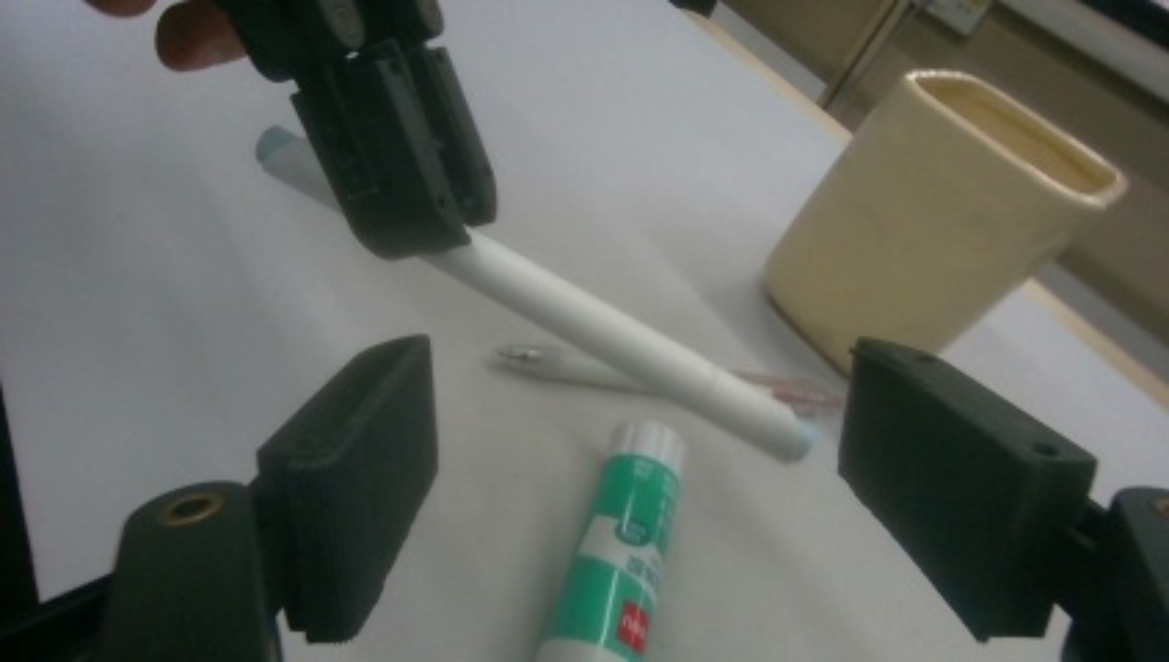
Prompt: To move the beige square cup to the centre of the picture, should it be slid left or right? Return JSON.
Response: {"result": "left"}

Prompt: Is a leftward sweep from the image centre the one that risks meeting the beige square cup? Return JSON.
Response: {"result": "no"}

